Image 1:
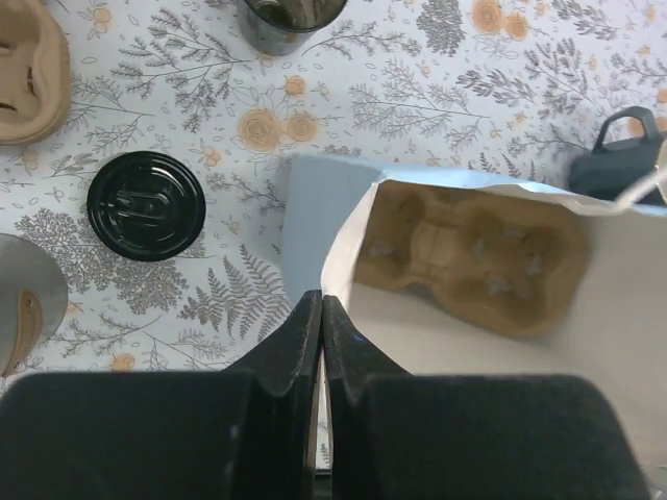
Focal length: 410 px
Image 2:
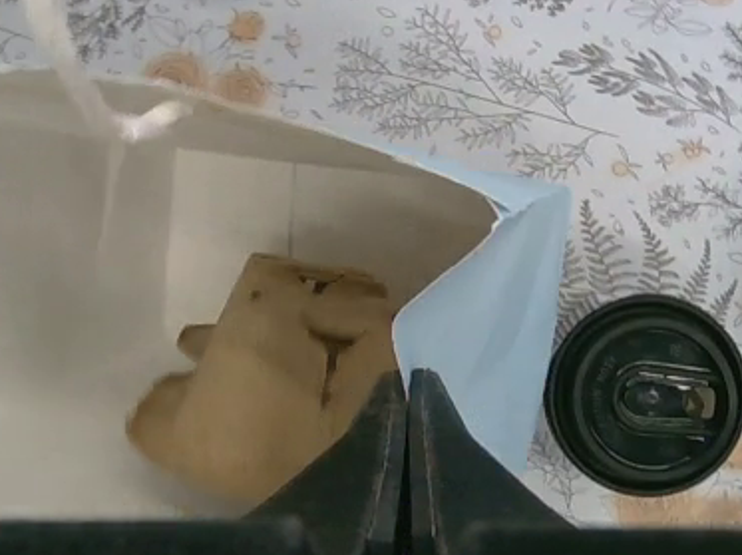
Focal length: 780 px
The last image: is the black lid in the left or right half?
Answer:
right
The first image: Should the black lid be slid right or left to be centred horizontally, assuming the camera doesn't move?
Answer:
right
